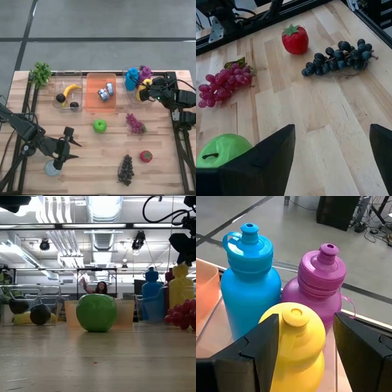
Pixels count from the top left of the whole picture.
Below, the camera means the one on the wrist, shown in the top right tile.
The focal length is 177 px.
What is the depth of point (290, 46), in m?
0.41
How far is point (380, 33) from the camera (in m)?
0.42
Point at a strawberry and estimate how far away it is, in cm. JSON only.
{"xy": [295, 40], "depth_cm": 40.6}
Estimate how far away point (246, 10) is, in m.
0.61
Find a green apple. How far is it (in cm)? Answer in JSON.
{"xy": [223, 151], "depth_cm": 24.8}
